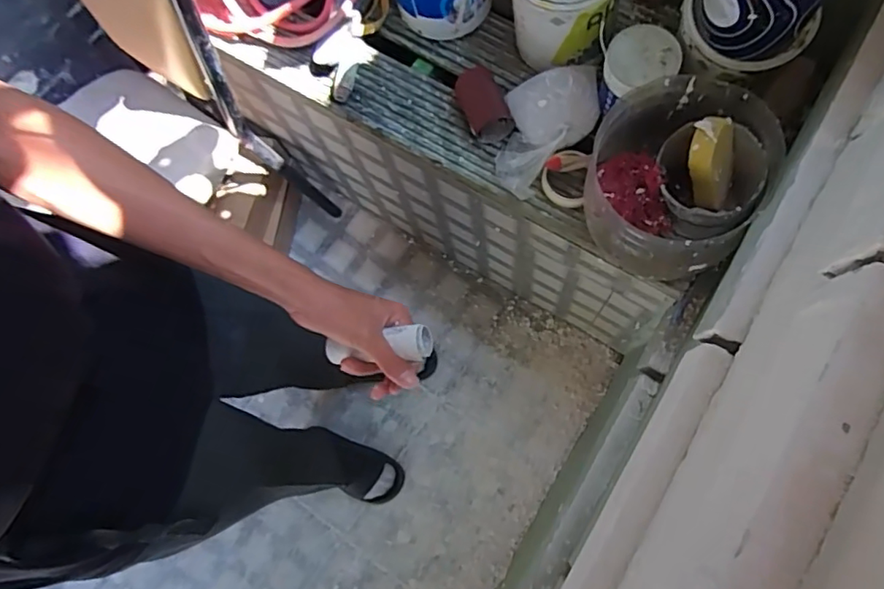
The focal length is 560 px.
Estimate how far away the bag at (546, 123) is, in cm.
91.9
